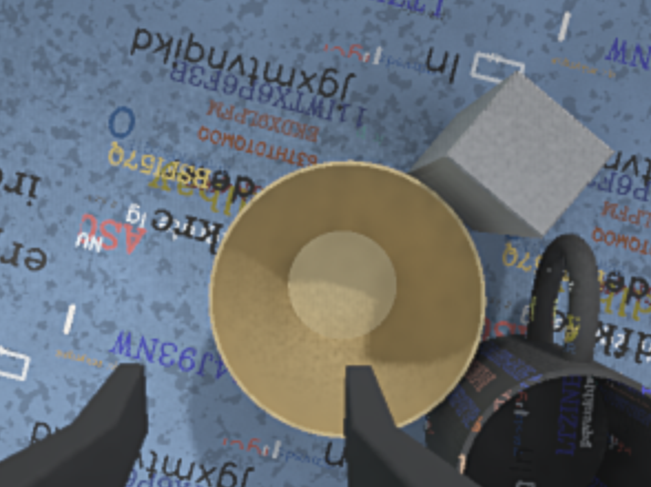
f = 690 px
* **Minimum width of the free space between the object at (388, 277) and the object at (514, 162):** 0.2 inches
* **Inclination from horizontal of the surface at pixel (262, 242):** 60 degrees
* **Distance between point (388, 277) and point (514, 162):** 3.8 inches
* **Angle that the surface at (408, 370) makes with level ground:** 62 degrees
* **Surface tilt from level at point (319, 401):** 66 degrees
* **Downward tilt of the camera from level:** 88 degrees
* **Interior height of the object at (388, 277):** 1.9 inches
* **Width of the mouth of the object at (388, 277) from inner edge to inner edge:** 3.6 inches
